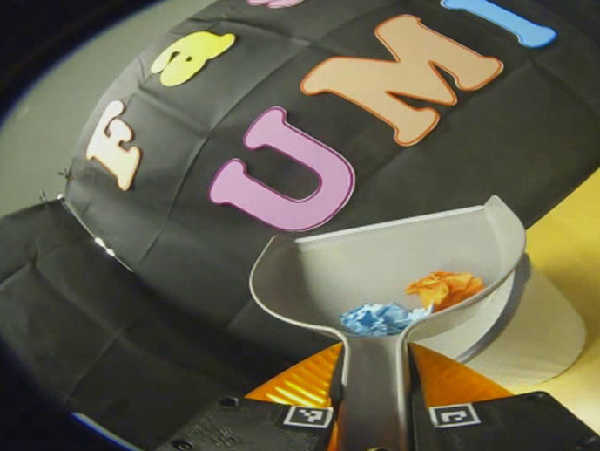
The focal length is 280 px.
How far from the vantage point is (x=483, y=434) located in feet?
0.13

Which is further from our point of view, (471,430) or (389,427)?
(389,427)

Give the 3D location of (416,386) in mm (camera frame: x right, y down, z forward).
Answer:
(39, 68, 80)

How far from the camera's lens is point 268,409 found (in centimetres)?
7.0

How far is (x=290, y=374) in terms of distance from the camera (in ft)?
0.33

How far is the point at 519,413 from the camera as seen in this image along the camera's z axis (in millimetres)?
43

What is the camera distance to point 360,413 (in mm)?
81

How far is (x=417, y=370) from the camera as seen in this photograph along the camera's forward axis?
0.296ft

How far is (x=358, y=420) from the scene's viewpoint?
7.8cm

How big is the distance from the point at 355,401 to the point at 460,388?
0.134 ft

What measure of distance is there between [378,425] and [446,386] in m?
0.03

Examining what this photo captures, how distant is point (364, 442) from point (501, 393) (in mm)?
54

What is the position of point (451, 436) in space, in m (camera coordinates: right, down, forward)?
(0.034, 0.063, 0.044)

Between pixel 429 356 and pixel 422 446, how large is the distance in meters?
0.06

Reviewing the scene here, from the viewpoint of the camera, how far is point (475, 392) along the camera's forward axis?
2.63 inches

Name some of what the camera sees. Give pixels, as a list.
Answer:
- crumpled blue paper ball (379, 318)
- pale grey plastic dustpan (390, 272)
